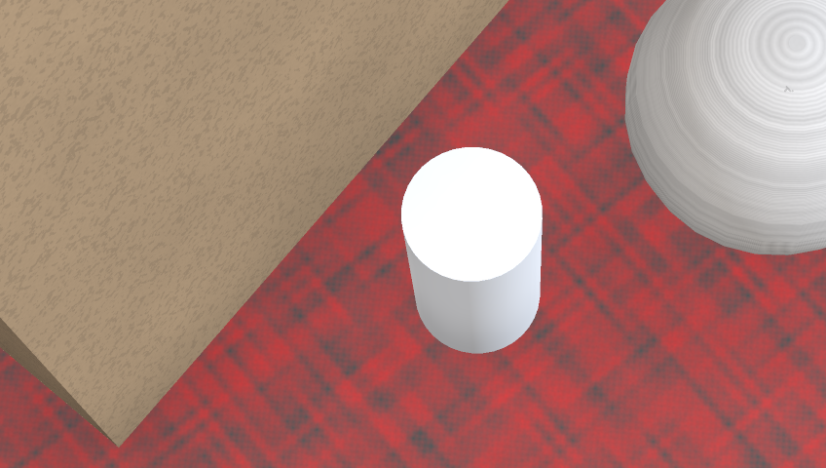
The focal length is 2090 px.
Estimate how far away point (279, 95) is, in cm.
44.5
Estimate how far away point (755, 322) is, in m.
0.51
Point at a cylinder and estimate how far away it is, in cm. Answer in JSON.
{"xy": [473, 248], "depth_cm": 45.7}
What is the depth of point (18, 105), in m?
0.34
